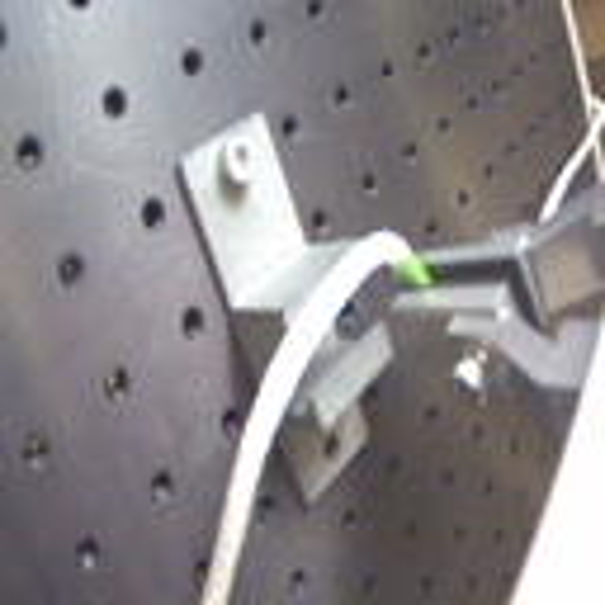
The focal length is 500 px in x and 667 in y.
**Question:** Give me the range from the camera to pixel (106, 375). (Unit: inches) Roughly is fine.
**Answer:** 5 in.

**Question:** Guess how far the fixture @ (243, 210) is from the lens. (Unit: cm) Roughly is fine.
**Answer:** 13 cm.

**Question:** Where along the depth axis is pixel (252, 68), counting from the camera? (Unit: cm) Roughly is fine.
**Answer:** 14 cm.

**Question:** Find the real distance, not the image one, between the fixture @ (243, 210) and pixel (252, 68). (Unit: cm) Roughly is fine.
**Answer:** 3 cm.

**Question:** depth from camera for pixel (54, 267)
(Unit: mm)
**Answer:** 107 mm.

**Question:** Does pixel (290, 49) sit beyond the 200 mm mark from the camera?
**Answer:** No.

